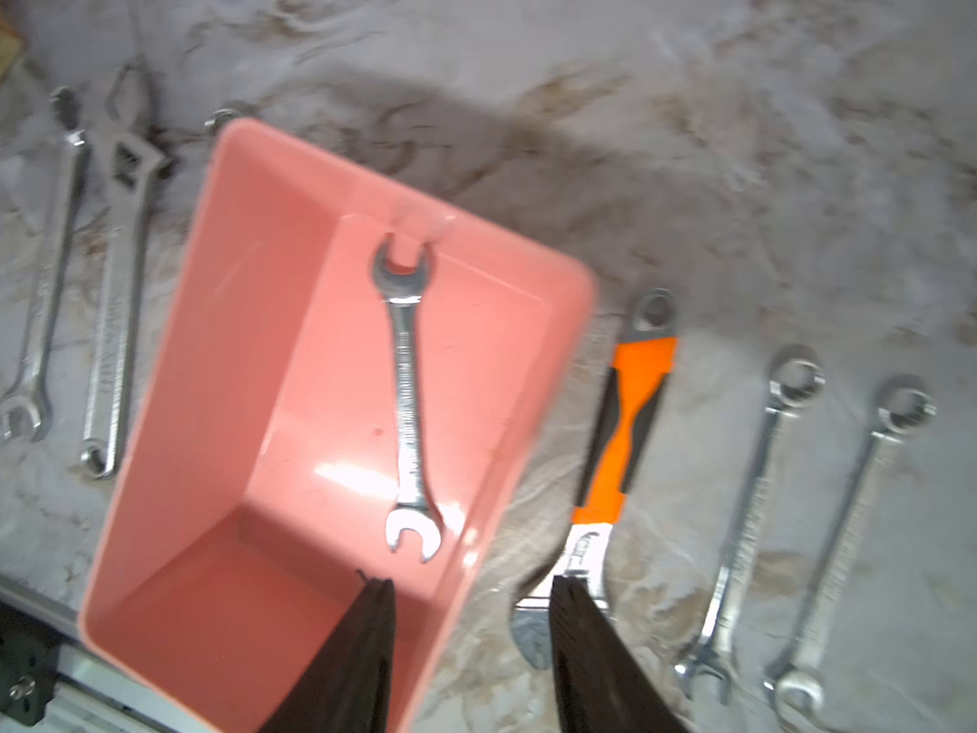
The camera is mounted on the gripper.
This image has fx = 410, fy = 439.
Is the small silver open-end wrench at (25,408) left or right of the robot hand?
Left.
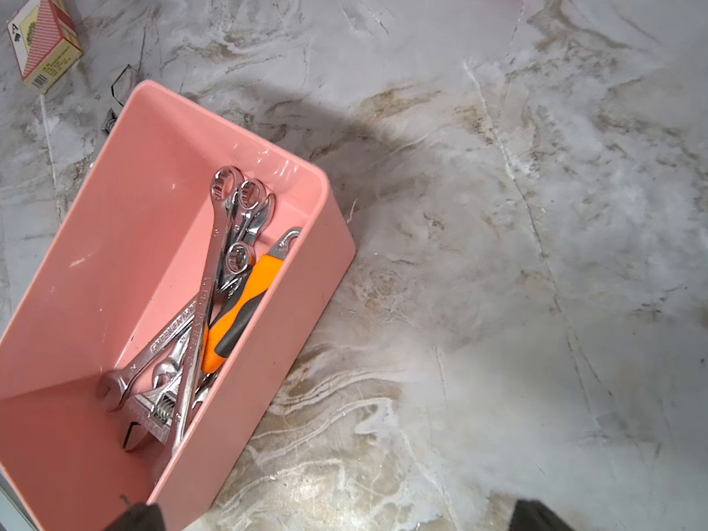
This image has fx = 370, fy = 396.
Is the salmon-pink storage box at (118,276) left or right of the robot hand?
Left.
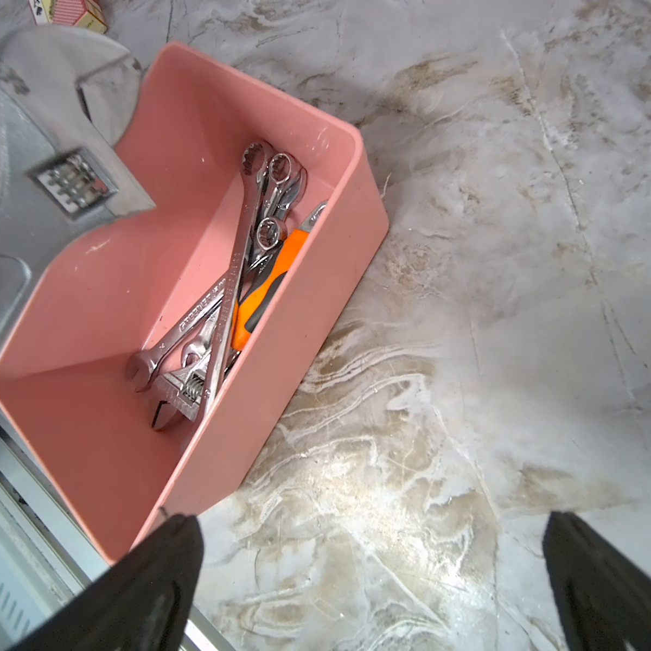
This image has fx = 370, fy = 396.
Is the large silver adjustable wrench at (65,73) left or right of the robot hand?
Left.
